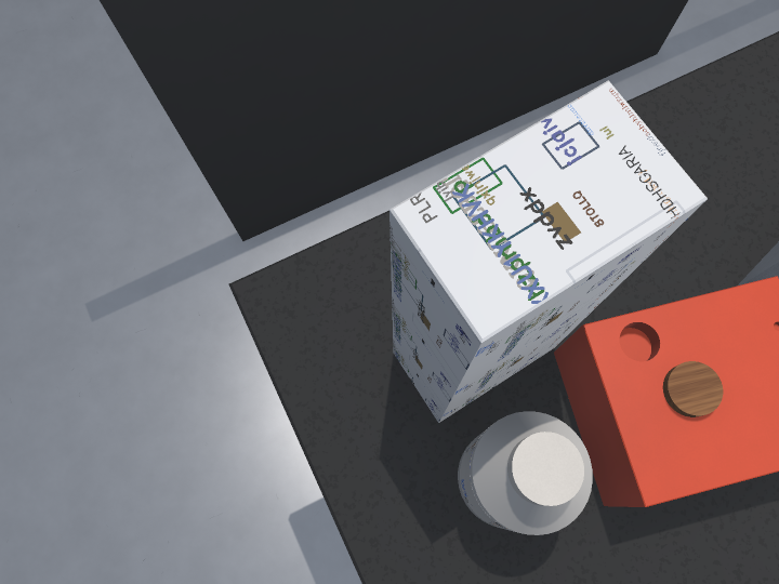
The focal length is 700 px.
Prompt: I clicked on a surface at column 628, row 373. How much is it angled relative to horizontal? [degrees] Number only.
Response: 0

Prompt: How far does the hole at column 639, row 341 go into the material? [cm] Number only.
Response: 1.3

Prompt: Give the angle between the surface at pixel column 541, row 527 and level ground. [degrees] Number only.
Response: 57

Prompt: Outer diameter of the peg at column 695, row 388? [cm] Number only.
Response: 2.7

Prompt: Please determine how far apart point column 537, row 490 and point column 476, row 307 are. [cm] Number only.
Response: 11.9

